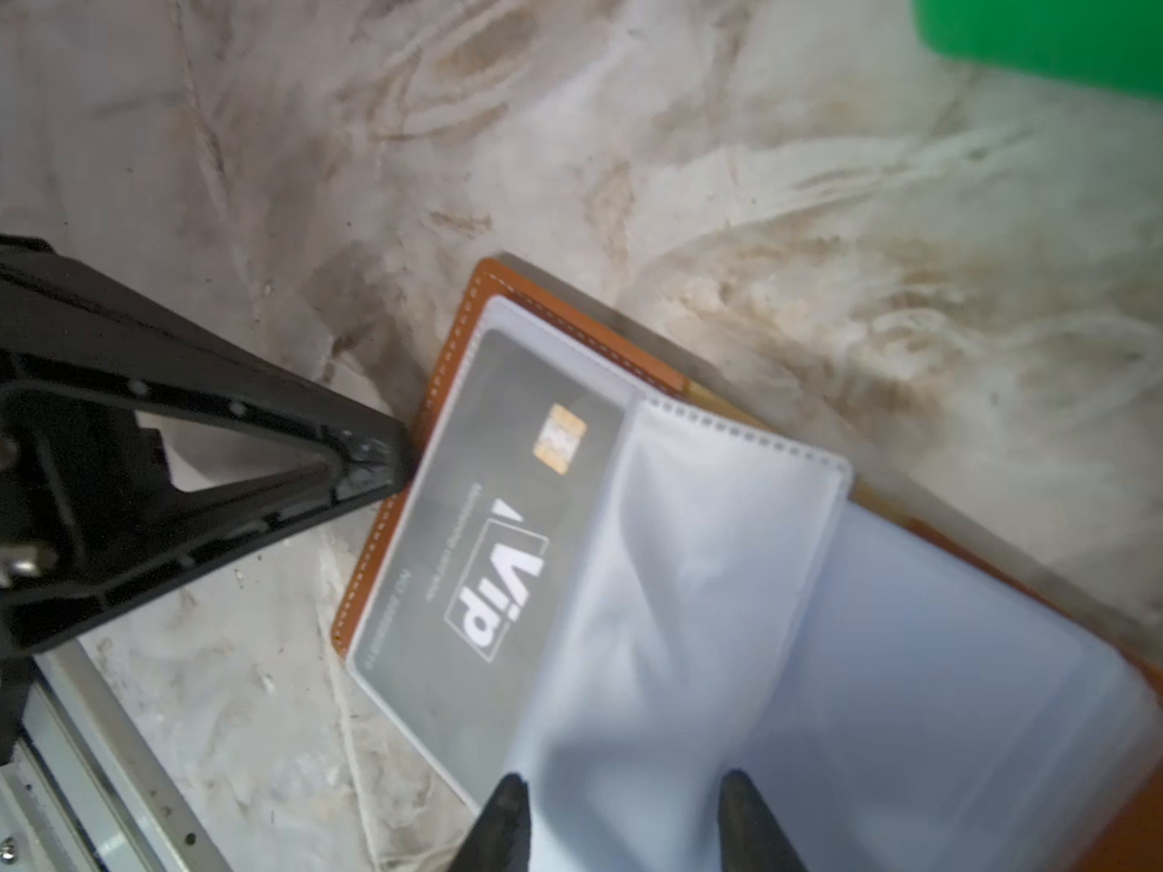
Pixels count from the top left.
Guess the length of the dark VIP card. Give it in inches. Format: JSON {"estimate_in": 3}
